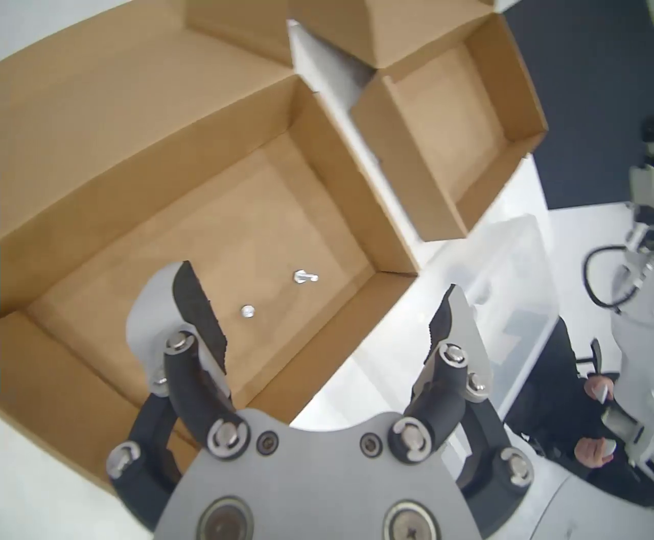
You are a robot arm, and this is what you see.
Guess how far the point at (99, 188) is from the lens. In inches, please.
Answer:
6 in
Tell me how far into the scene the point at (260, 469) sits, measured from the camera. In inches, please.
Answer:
2 in
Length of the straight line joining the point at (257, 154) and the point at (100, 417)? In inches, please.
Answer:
11 in
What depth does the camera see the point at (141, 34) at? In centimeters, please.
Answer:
21 cm
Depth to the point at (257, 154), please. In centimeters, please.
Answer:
25 cm
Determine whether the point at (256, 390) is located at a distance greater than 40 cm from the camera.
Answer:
Nope
